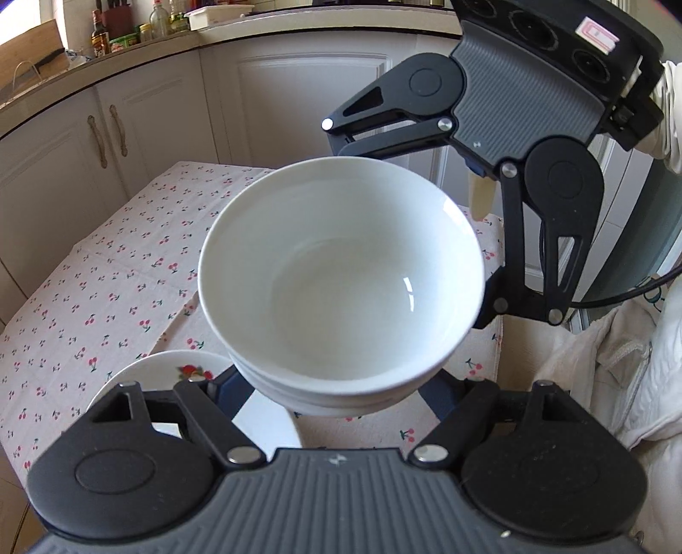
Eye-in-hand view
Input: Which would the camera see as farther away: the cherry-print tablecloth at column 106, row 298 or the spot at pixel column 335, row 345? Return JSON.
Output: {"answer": "cherry-print tablecloth at column 106, row 298"}
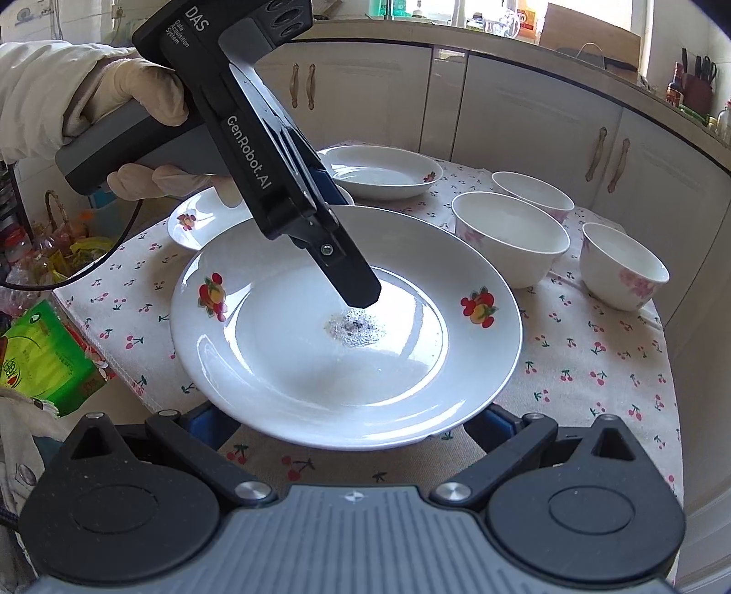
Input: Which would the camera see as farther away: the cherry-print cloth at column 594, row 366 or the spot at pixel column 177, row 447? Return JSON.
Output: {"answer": "cherry-print cloth at column 594, row 366"}
